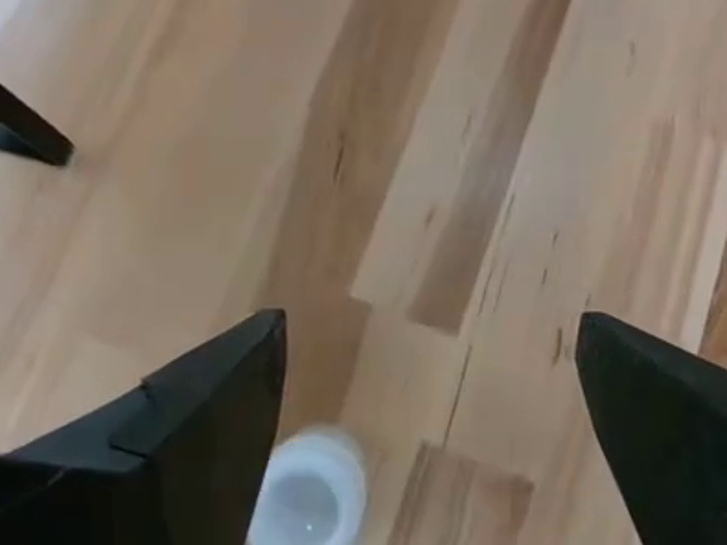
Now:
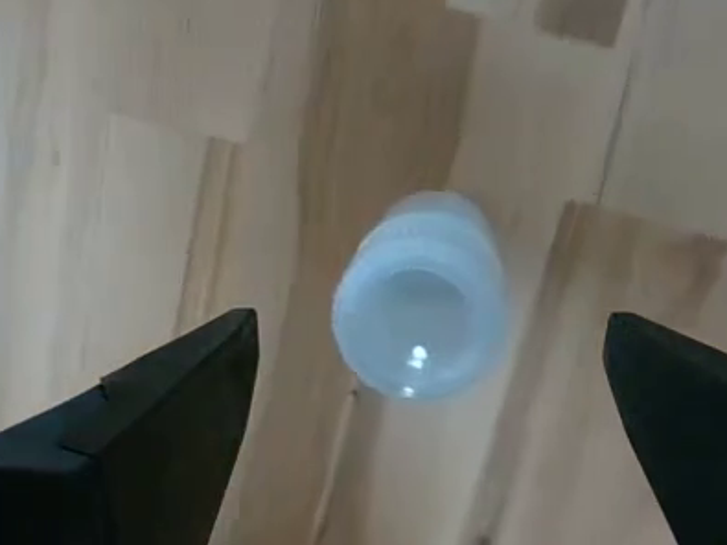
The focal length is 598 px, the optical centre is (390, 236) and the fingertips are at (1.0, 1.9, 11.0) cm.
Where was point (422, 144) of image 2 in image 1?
[322, 390]
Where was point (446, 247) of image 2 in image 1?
[333, 465]
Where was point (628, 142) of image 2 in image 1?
[466, 404]
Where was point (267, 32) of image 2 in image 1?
[220, 295]
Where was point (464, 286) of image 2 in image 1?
[342, 496]
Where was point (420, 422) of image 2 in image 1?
out of view
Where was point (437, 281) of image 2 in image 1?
[324, 490]
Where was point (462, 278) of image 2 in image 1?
[342, 491]
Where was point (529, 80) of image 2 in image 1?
[401, 353]
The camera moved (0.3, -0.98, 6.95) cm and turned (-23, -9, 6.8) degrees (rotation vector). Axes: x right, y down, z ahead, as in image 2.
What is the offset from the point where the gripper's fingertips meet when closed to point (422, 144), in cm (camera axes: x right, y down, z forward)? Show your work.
In image 1: (322, 390)
Lens distortion: small
Corrected for the turn = (322, 390) rotated by (23, 9, -6.8) degrees = (422, 147)
Shift in y = 147 - 144 = 3 px, too small to triangulate
Depth by eye ~ 17.4 cm
Right of the camera = (x - centre x) * depth / focal length = (422 - 390) * 17.4 / 598 = 0.9 cm
Down from the camera = (y - centre y) * depth / focal length = (144 - 236) * 17.4 / 598 = -2.7 cm
Offset = (right, down, depth) - fingertips = (0.9, -2.7, 17.4) - (1.0, 1.9, 11.0) = (-0.1, -4.6, 6.4) cm
If I closed now, would that point be between the fingertips? no
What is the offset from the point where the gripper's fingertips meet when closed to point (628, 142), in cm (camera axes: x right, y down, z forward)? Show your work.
In image 1: (466, 404)
Lens distortion: small
Corrected for the turn = (466, 404) rotated by (23, 9, -6.8) degrees = (567, 145)
Shift in x = 567 - 628 = -61 px
Pixels from centre = 567 - 390 = 177 px
Depth = (focal length * move right - pixels from centre * move ahead) / shift = (598 * 0.3 - 177 * 6.95) / (-61) = (179.4 - 1230.15) / (-61) = -1050.75 / (-61) = 17.2 cm
Right of the camera = (x - centre x) * depth / focal length = (628 - 390) * 17.2 / 598 = 6.8 cm
Down from the camera = (y - centre y) * depth / focal length = (142 - 236) * 17.2 / 598 = -2.7 cm
Offset = (right, down, depth) - fingertips = (6.8, -2.7, 17.2) - (1.0, 1.9, 11.0) = (5.8, -4.6, 6.2) cm
If I closed now, would that point be between the fingertips? no
